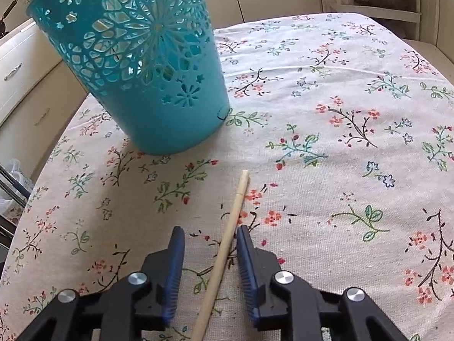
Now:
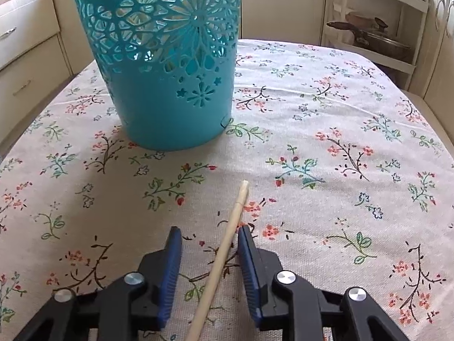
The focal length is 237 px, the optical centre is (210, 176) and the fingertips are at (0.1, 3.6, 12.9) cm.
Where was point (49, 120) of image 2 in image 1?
[66, 145]
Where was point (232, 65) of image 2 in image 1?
[217, 58]
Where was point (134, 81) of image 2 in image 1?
[122, 99]
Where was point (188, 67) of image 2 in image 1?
[165, 74]
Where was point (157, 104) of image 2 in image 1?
[149, 114]
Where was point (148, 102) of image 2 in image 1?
[140, 114]
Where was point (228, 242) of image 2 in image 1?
[231, 234]
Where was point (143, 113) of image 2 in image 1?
[139, 124]
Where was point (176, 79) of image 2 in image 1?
[158, 88]
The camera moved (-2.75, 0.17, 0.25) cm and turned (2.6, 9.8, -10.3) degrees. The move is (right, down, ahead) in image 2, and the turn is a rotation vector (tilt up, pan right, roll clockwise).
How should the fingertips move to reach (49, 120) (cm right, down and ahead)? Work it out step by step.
Match in image 1: (66, 145)
Lens distortion: too large to triangulate
Estimated depth ≈ 23.6 cm
Right of the camera ≈ -19.9 cm
Down from the camera ≈ -7.0 cm
From the fingertips = (right, down, depth) − fingertips = (-19.9, -7.0, 23.6) − (0.1, 3.6, 12.9) = (-20.0, -10.6, 10.7) cm
If I closed now, would that point be between the fingertips? no
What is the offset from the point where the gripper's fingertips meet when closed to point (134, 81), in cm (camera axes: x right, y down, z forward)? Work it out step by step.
Match in image 1: (122, 99)
Lens distortion: significant, but it mostly cancels in the depth
With the camera's turn undone = (122, 99) rotated by (-2.6, -9.8, 10.3) degrees = (90, 86)
Disparity in x = 90 − 134 = -44 px
Pixels from centre = 90 − 210 = -120 px
Depth = (focal length × move right − pixels from centre × move ahead) / disparity = (237 × (-2.75) − (-120) × 0.25) / (-44) = (-651.75 − (-30)) / (-44) = -621.75 / (-44) = 14.1 cm
Right of the camera ≈ -5.0 cm
Down from the camera ≈ -6.3 cm
From the fingertips = (right, down, depth) − fingertips = (-5.0, -6.3, 14.1) − (0.1, 3.6, 12.9) = (-5.1, -9.9, 1.2) cm
If I closed now, would that point be between the fingertips? no
